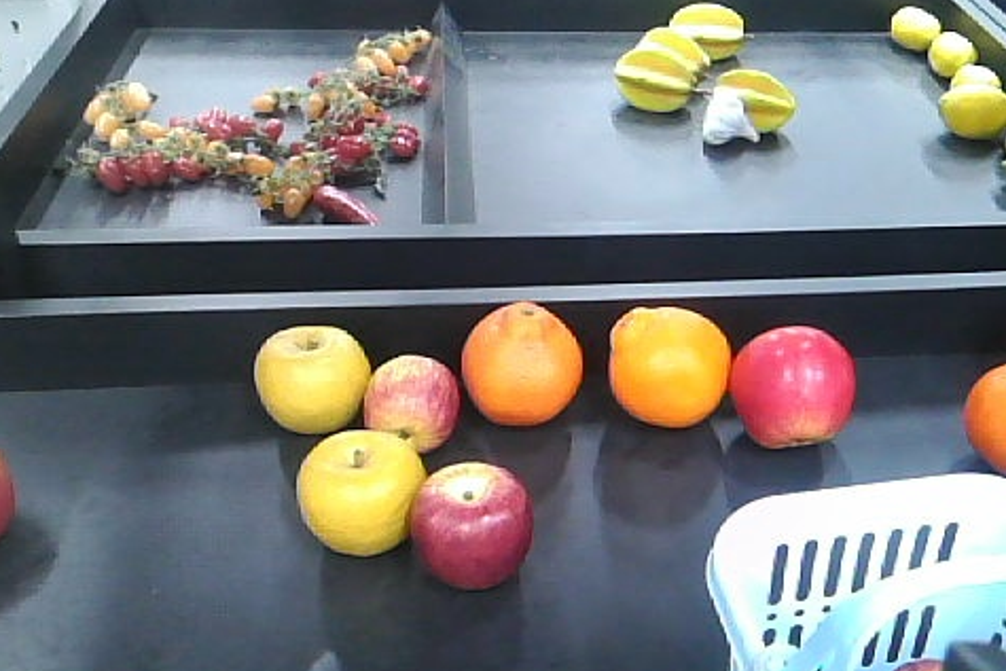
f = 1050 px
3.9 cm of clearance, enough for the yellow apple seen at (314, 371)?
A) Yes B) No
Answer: B)
